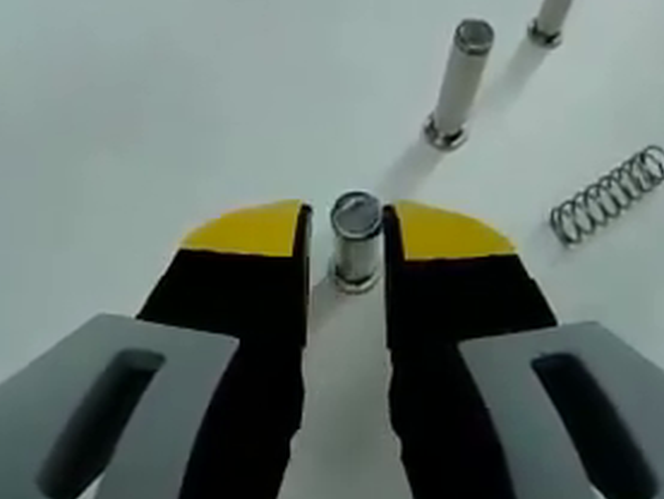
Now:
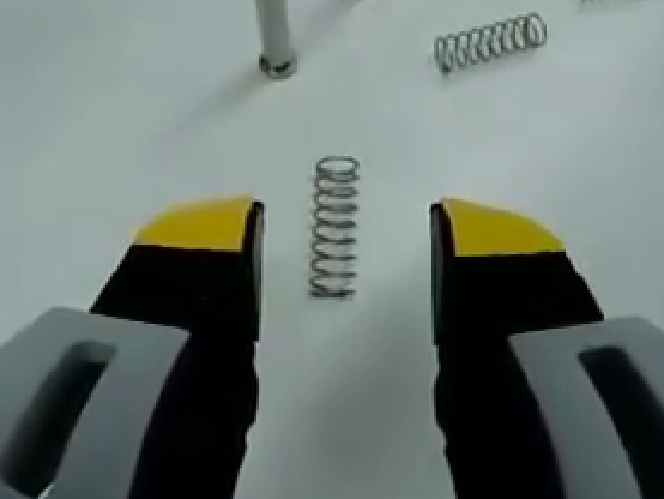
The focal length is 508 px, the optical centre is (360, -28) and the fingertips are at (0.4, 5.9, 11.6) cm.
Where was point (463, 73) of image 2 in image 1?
[590, 237]
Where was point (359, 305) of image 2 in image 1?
out of view
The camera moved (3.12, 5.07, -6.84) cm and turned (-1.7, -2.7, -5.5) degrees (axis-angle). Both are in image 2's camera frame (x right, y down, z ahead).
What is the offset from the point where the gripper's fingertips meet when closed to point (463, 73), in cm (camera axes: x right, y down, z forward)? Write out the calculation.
In image 1: (590, 237)
Lens distortion: too large to triangulate
Estimated depth ≈ 21.9 cm
Right of the camera ≈ 4.6 cm
Down from the camera ≈ 4.4 cm
Offset = (right, down, depth) − fingertips = (4.6, 4.4, 21.9) − (0.4, 5.9, 11.6) = (4.2, -1.5, 10.3) cm
If I closed now, would that point be between the fingertips? no
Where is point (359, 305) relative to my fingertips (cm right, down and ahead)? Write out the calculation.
In image 1: out of view, so can't triangulate
Estimated depth ≈ 14.7 cm
Right of the camera ≈ 0.0 cm
Down from the camera ≈ 11.4 cm
Offset = (right, down, depth) − fingertips = (0.0, 11.4, 14.7) − (0.4, 5.9, 11.6) = (-0.4, 5.5, 3.1) cm
If I closed now, would that point be between the fingertips? no
